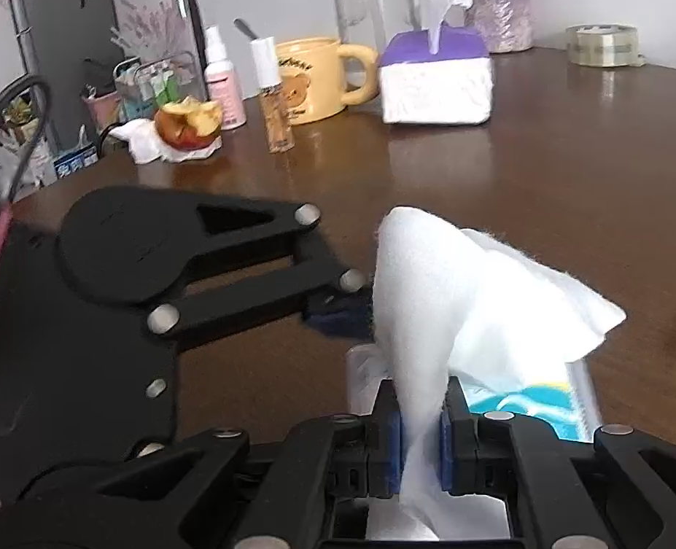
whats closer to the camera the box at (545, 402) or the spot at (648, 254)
box at (545, 402)

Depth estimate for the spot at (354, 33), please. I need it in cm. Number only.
63.0

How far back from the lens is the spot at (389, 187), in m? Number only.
0.406

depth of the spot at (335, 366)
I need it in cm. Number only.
25.8

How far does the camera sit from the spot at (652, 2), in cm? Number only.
59.1

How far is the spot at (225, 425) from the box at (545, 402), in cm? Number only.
15.2

